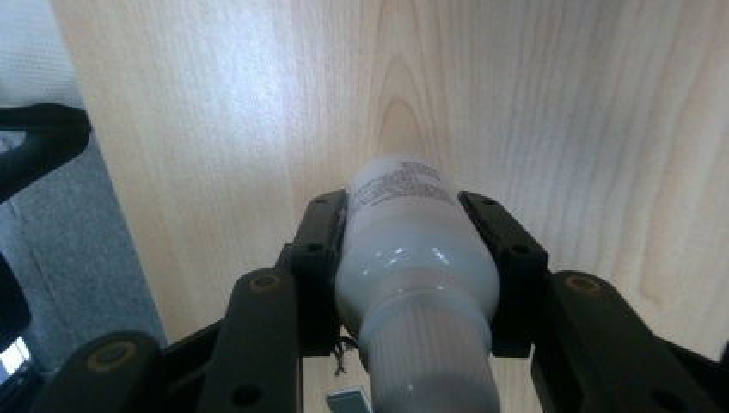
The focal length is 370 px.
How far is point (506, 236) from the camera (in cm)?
8.3
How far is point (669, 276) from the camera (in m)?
0.177
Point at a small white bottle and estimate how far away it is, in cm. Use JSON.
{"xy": [416, 288], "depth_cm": 6.6}
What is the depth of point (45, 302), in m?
0.920
